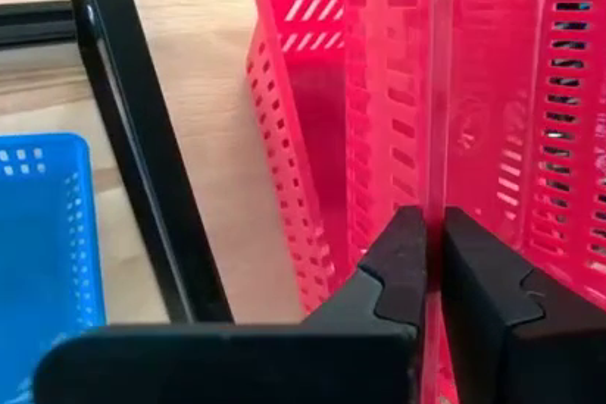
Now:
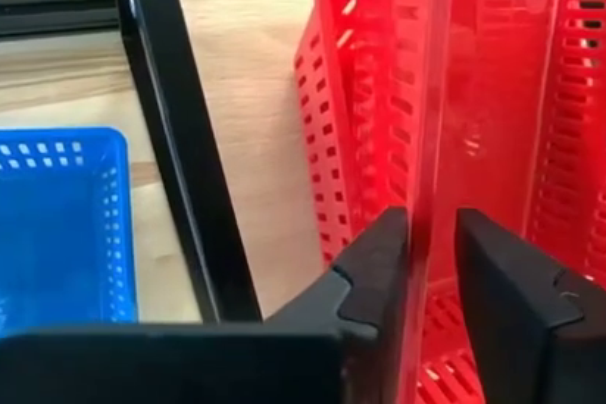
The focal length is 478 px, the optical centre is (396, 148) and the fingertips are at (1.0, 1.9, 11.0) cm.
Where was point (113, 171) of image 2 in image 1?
[76, 175]
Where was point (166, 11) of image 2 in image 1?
[124, 16]
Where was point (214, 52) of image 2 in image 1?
[171, 54]
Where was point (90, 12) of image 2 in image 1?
[46, 24]
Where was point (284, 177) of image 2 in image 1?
[242, 169]
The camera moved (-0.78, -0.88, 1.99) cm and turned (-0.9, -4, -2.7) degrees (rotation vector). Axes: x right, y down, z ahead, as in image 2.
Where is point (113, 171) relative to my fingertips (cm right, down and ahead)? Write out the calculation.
Match in image 1: (76, 175)
Lens distortion: small
With the camera's turn undone = (76, 175) rotated by (0.9, 4, 2.7) degrees = (122, 153)
Shift in y = 153 - 171 = -18 px
Pixels from centre = 153 - 148 = 5 px
Depth = (focal length × move down - pixels from centre × move ahead) / shift = (478 × (-0.88) - 5 × 1.99) / (-18) = (-420.64 - 9.95) / (-18) = -430.59 / (-18) = 23.9 cm
Right of the camera ≈ -14.3 cm
Down from the camera ≈ 1.2 cm
From the fingertips = (right, down, depth) - fingertips = (-14.3, 1.2, 23.9) - (1.0, 1.9, 11.0) = (-15.3, -0.7, 12.9) cm
Between the fingers? no
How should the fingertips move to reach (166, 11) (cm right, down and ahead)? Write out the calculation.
Match in image 1: (124, 16)
Lens distortion: small
With the camera's turn undone = (124, 16) rotated by (0.9, 4, 2.7) degrees = (172, 1)
Shift in y = 1 - 11 = -10 px
Pixels from centre = 1 - 148 = -147 px
Depth = (focal length × move down - pixels from centre × move ahead) / shift = (478 × (-0.88) - (-147) × 1.99) / (-10) = (-420.64 - (-292.53)) / (-10) = -128.11 / (-10) = 12.8 cm
Right of the camera = (x - centre x) × depth / focal length = (166 - 396) × 12.8 / 478 = -6.2 cm
Down from the camera = (y - centre y) × depth / focal length = (11 - 148) × 12.8 / 478 = -3.7 cm
From the fingertips = (right, down, depth) - fingertips = (-6.2, -3.7, 12.8) - (1.0, 1.9, 11.0) = (-7.2, -5.6, 1.8) cm
Between the fingers? no
